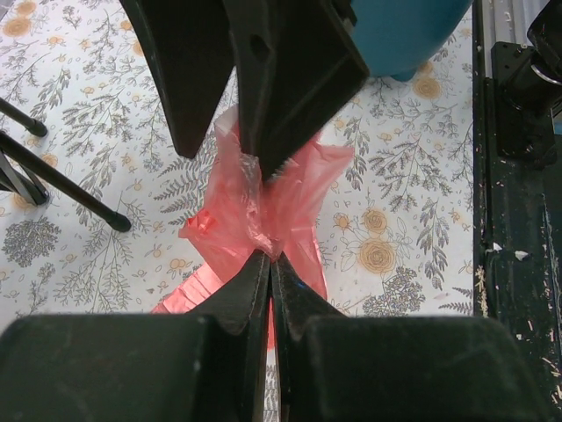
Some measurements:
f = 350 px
distance camera to the spot at column 494, row 54 (mm): 499
lens-to-spot at column 386, row 151 distance (mm): 436
the spot at column 102, row 30 observed depth (mm): 509
